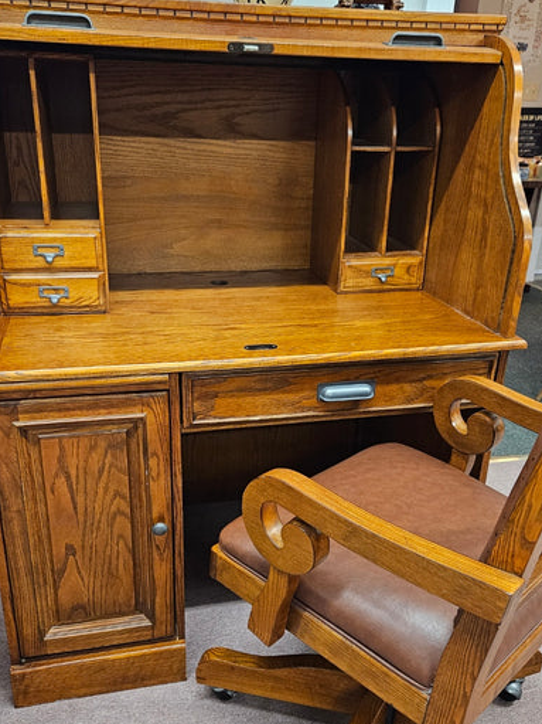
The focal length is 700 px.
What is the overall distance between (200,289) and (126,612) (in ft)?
2.57

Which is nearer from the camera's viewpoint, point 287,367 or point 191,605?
point 287,367

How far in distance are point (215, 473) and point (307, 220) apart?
85 cm

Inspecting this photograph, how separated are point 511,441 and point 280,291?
5.16ft

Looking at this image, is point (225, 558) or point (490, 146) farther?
point (490, 146)

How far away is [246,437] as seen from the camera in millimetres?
2190

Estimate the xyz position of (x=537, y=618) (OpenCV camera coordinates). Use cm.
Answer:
(43, 41, 111)

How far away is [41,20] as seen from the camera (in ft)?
4.35

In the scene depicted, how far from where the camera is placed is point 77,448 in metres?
1.38

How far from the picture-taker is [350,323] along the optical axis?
1566 mm

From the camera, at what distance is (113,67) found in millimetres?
1675

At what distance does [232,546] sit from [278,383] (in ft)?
1.10

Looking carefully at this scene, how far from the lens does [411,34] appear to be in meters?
1.49

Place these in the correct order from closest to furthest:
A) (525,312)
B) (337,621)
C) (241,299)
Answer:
(337,621) → (241,299) → (525,312)

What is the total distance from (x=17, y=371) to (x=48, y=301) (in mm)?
334

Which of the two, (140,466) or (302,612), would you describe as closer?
(302,612)

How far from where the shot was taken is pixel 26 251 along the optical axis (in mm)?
1516

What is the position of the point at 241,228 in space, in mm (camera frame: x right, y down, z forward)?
(-79, -353, 1889)

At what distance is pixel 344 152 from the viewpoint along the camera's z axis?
64.9 inches

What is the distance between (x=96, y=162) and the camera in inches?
57.9

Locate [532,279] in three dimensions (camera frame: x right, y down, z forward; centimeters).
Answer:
(192, -60, 518)

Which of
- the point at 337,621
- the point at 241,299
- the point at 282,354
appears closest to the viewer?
the point at 337,621

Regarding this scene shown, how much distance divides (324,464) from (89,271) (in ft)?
3.54
